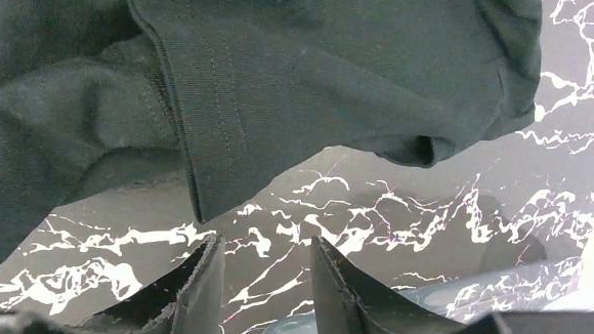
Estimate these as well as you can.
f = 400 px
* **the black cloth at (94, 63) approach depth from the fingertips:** 3 cm
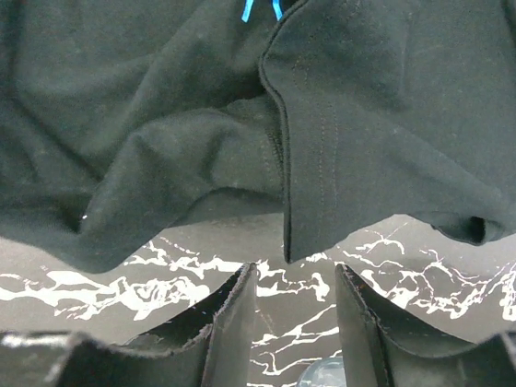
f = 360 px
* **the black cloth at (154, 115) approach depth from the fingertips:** 5 cm
